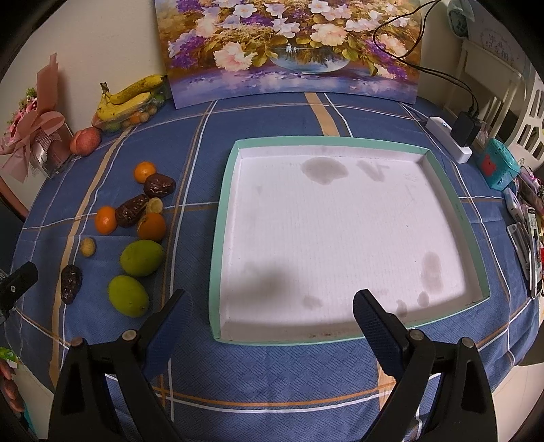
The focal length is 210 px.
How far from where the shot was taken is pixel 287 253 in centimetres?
20.0

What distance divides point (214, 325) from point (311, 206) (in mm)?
156

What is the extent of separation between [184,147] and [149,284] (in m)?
0.222

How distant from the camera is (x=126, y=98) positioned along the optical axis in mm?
340

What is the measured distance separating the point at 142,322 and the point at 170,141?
29.2cm

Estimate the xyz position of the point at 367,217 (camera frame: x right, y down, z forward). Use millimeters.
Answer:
(107, -18, 214)

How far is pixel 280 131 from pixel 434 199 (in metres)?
0.248

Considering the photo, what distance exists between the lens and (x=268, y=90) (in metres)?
0.372

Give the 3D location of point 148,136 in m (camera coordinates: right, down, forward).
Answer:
(-0.248, -0.197, 0.336)

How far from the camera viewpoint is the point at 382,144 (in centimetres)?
24.3

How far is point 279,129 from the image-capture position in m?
0.297

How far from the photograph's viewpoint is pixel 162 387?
0.454ft

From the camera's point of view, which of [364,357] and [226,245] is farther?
[226,245]

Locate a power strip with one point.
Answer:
[449, 139]

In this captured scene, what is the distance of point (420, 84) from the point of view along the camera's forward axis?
37.4cm

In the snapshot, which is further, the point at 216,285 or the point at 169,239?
the point at 169,239

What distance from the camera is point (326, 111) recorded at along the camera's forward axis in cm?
32.0
